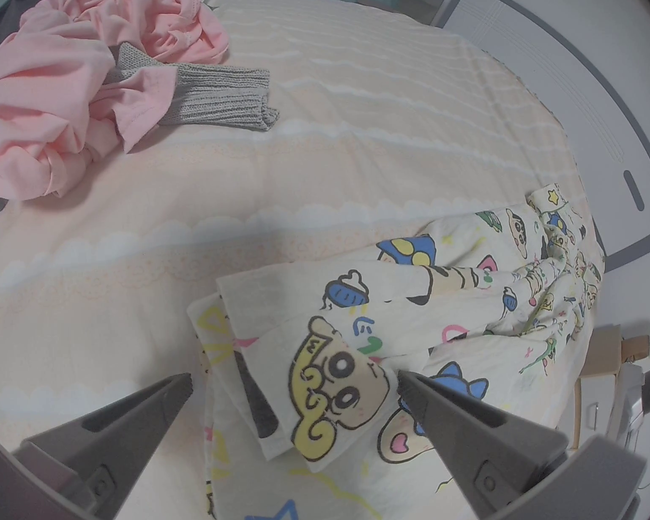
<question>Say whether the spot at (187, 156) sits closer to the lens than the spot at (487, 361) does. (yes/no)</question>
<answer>no</answer>
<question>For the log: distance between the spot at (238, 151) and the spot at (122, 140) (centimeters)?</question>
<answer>8.5 centimeters</answer>
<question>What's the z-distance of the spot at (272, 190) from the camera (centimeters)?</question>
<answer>12.6 centimeters</answer>
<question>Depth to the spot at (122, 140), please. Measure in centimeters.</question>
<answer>10.0 centimeters</answer>
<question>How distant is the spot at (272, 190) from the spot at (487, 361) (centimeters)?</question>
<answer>15.1 centimeters</answer>
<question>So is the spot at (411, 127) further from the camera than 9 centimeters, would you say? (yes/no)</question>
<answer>yes</answer>
